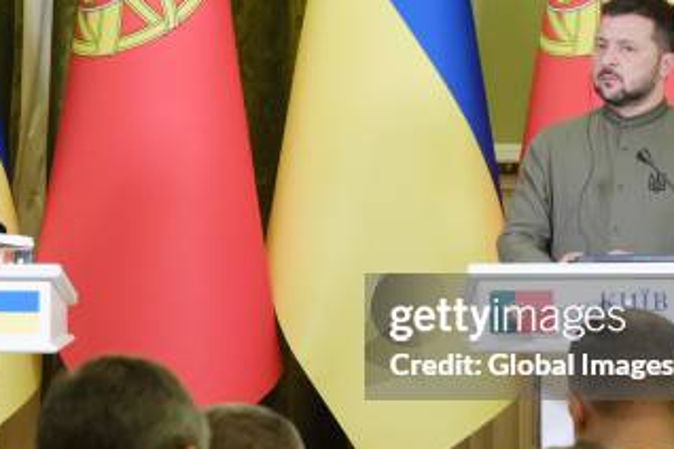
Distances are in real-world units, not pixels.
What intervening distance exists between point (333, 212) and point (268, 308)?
0.32 m

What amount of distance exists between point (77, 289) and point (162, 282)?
0.75 ft

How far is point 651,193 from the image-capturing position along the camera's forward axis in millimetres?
11399

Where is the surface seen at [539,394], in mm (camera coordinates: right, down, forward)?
(478, 403, 11108)

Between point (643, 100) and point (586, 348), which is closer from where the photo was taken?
point (586, 348)

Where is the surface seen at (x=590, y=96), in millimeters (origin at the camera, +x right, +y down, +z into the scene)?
(691, -350, 12818)

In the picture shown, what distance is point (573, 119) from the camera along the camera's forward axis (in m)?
11.7

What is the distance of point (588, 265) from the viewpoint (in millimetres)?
10028

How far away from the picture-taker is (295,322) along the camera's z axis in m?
12.6

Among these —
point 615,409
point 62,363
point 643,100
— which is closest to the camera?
point 615,409

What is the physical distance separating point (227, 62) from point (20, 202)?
1.43 metres

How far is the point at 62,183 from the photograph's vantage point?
503 inches

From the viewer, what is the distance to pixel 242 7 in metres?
14.2

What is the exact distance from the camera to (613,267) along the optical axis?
9967mm

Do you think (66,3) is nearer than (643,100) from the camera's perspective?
No

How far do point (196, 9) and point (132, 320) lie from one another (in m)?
0.92

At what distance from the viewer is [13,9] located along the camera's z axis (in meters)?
14.3

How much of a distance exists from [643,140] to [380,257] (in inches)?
51.3

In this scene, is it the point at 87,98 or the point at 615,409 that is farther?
the point at 87,98

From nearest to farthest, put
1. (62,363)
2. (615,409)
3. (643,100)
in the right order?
(615,409)
(643,100)
(62,363)

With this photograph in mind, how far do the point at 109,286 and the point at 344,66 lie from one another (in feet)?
2.99

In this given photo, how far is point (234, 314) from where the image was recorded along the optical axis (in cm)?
1264

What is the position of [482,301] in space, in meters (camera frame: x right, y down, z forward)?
(0.32, 0.17, 10.20)
